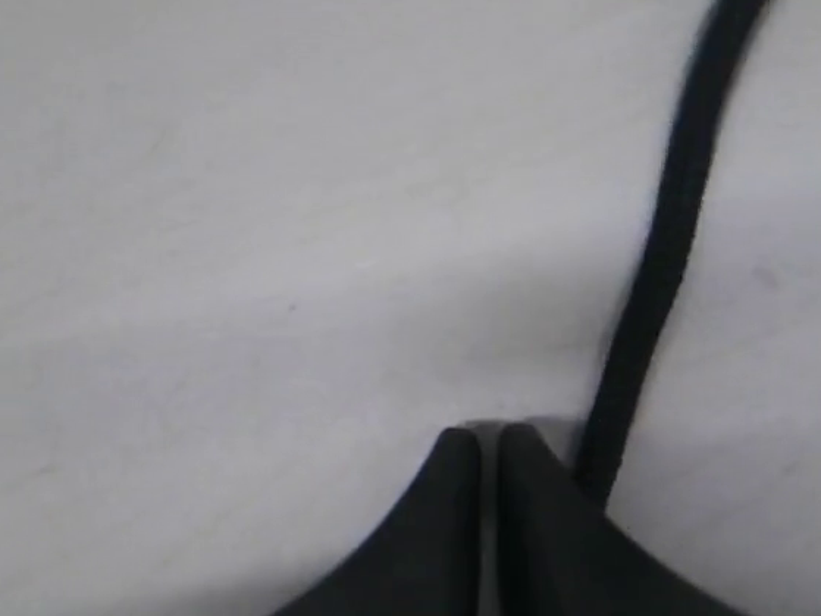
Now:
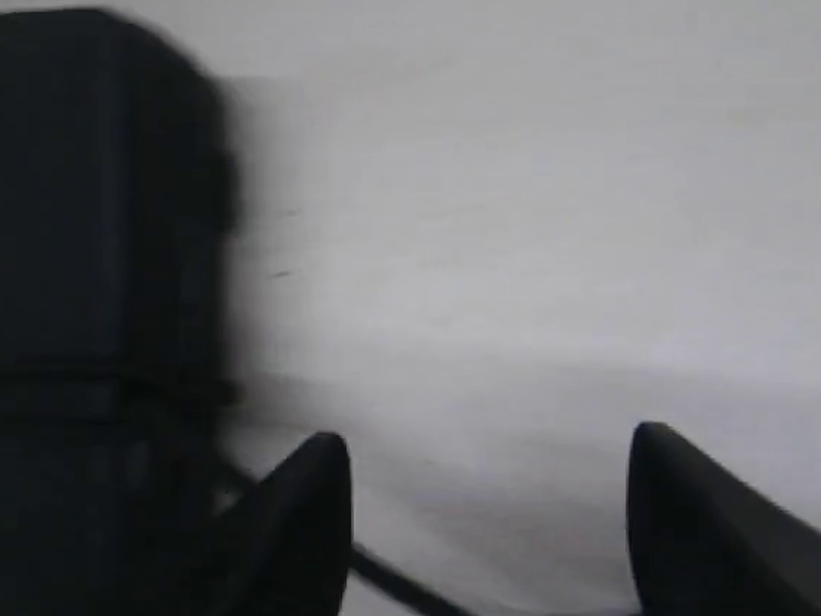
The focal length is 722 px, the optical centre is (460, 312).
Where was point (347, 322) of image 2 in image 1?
out of view
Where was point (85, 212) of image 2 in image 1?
out of view
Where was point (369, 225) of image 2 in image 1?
out of view
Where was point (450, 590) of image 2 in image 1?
out of view
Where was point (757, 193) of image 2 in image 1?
[469, 302]
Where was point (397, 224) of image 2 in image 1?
out of view
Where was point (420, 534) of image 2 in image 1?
out of view
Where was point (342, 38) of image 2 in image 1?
out of view
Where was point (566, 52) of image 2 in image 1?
[87, 148]
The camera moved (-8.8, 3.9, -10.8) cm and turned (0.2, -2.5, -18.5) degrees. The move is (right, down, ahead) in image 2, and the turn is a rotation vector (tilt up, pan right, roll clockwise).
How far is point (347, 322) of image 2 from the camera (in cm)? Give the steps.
In image 1: out of view, so can't triangulate
Depth: about 25.7 cm
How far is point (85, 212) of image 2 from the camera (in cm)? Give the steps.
In image 1: out of view, so can't triangulate
Depth: about 20.3 cm
